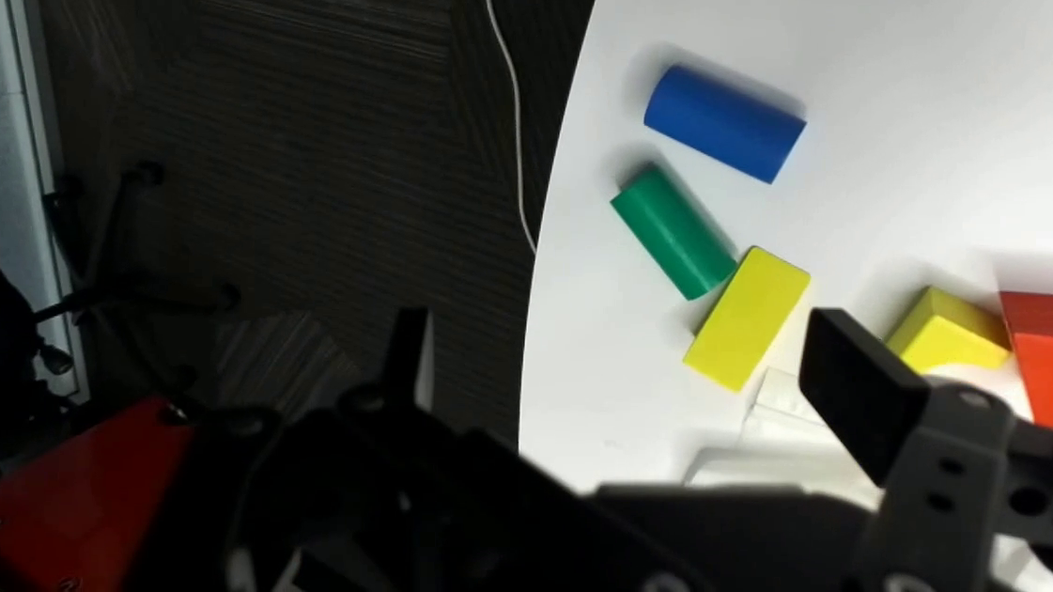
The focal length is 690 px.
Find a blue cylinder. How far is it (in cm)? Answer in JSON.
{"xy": [703, 114], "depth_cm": 29.0}
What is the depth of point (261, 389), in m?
1.749
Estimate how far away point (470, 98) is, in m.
1.181
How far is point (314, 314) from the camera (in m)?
1.562
